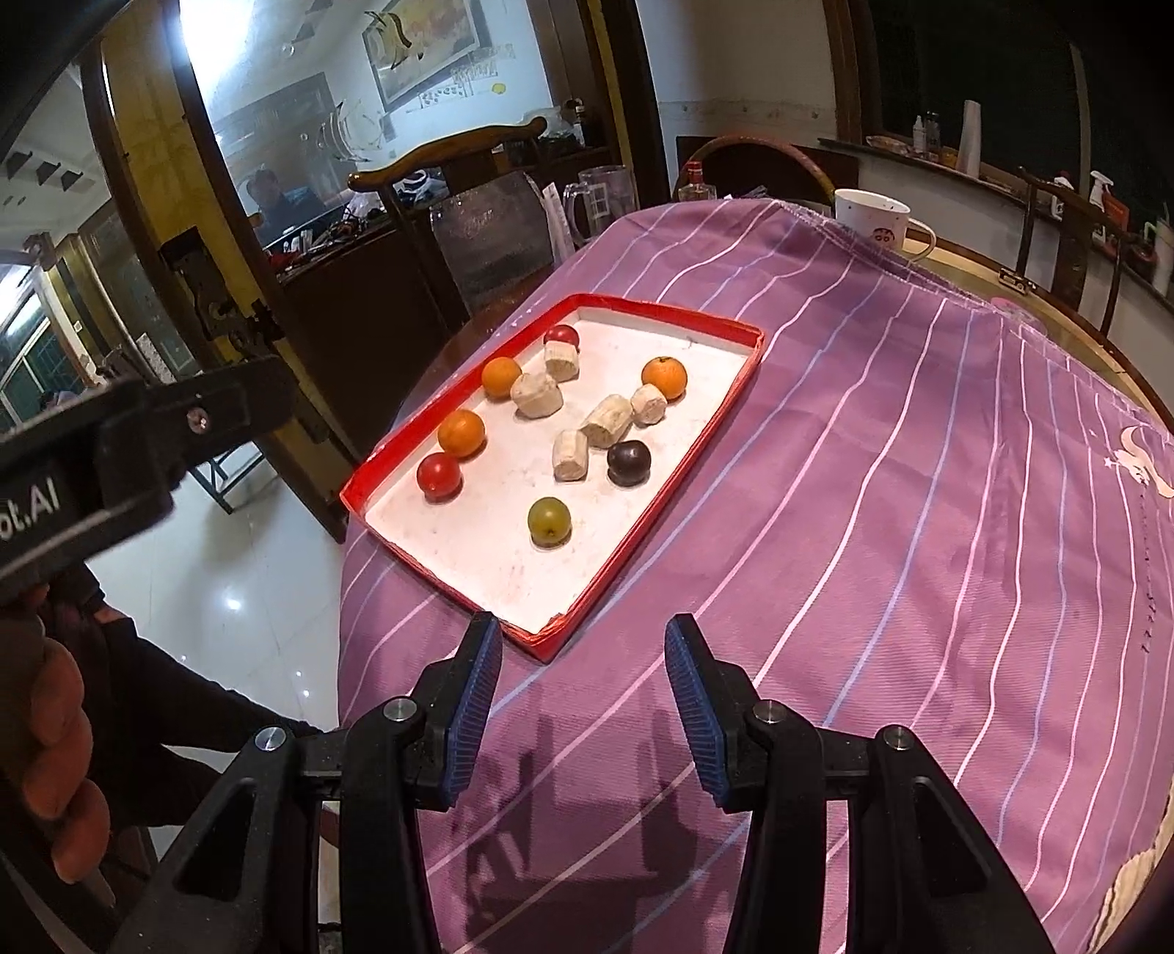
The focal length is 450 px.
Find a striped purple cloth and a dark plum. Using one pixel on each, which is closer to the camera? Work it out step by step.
Striped purple cloth: at (881, 514), depth ≈ 23.2 cm
Dark plum: at (629, 463), depth ≈ 27.4 cm
Comparison: 23.2 < 27.4
Answer: striped purple cloth
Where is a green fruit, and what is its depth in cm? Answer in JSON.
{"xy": [549, 520], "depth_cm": 25.5}
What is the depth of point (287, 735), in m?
0.063
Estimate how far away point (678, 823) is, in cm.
15.8
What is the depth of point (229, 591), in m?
1.354
